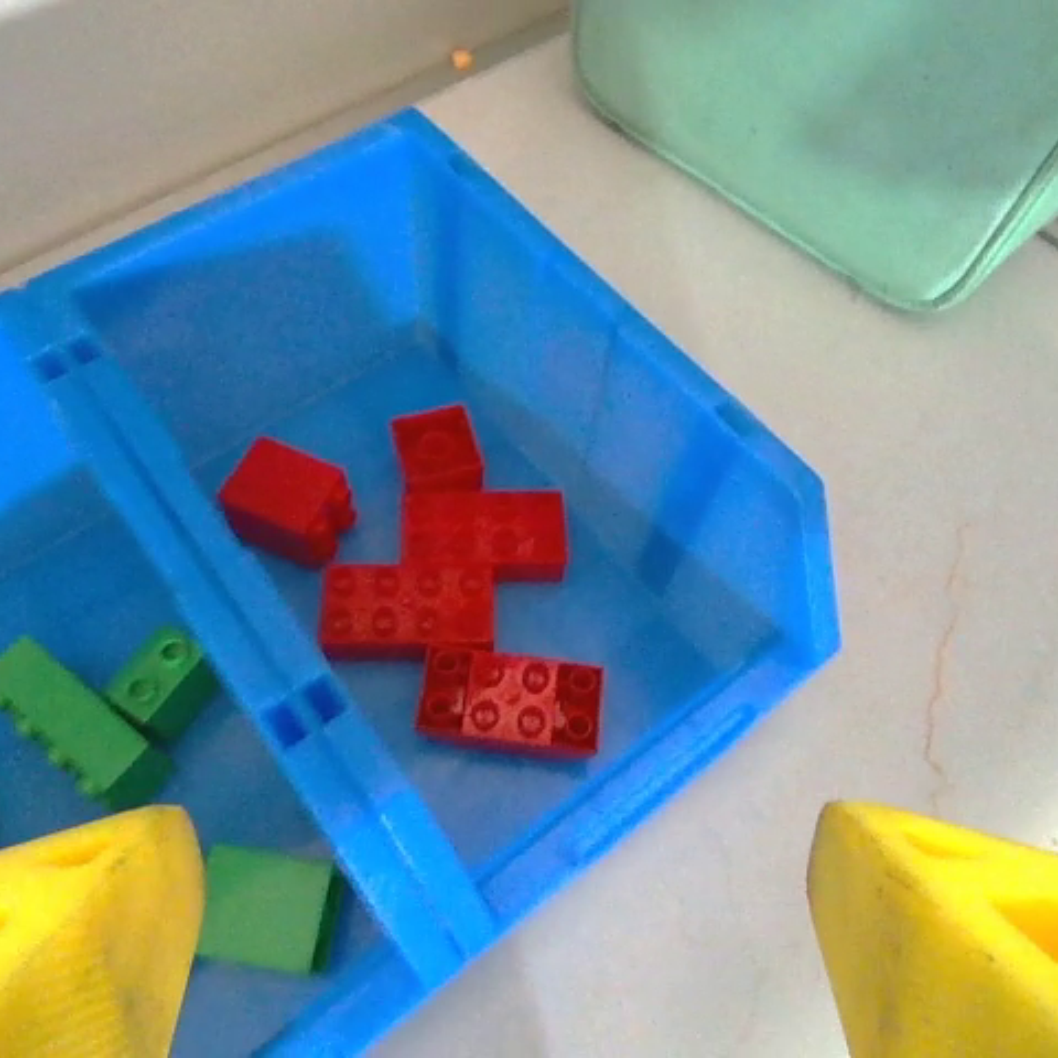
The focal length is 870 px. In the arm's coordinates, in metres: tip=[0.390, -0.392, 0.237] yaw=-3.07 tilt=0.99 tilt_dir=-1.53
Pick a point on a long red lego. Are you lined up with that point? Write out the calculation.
Long red lego: at (512, 704)
Going straight down, the gripper lands at: (478, 961)
Offset right in the image ≈ 0.012 m
Offset up in the image ≈ 0.083 m
Image right, in the arm's axes = (cos(yaw), sin(yaw)) = (cos(-3.07), sin(-3.07)) = (-0.997, -0.072)
Image up, in the arm's axes = (-sin(yaw), cos(yaw)) = (0.072, -0.997)
Move = offset right × image right + offset up × image up = 0.012 × (-0.997, -0.072) + 0.083 × (0.072, -0.997) = (-0.006, -0.084) m
Goal = tip + move = (0.390, -0.392) + (-0.006, -0.084) = (0.384, -0.476) m
Distance to move = √((-0.006)² + (-0.084)²) = 0.084 m
Lined up (within 0.02 m)? 0.084 ≥ 0.02, so no
